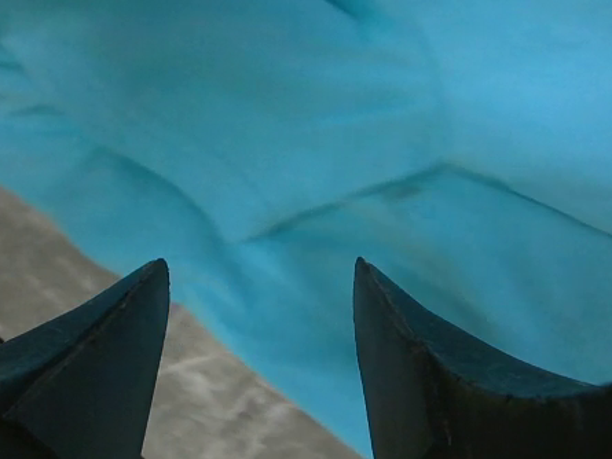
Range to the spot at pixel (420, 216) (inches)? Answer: 7.1 in
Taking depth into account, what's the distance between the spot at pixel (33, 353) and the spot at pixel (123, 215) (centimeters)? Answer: 12.4 cm
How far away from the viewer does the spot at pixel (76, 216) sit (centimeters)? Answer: 20.3 cm
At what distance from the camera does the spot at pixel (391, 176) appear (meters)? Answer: 0.176 m
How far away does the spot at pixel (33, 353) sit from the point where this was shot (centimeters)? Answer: 8.3 cm
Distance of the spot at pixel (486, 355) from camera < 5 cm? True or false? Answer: false
